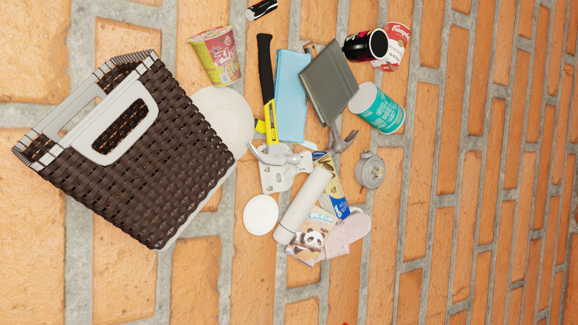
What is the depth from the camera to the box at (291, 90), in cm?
105.4
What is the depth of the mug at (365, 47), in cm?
115.2
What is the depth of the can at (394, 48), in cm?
123.1
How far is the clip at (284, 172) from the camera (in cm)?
105.6
